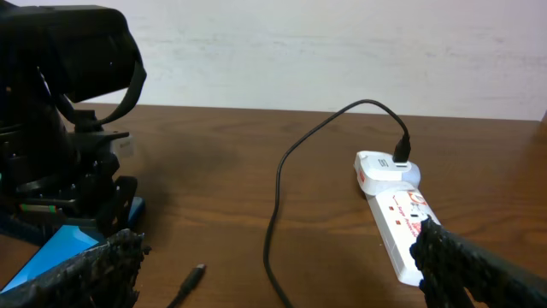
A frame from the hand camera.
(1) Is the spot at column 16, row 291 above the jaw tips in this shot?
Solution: No.
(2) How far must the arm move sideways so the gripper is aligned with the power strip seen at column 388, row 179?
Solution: 137 millimetres to the right.
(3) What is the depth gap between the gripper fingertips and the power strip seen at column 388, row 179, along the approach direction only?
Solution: Around 213 millimetres.
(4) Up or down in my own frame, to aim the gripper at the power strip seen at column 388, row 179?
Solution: Down.
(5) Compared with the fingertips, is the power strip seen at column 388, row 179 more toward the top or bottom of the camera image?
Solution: Top.
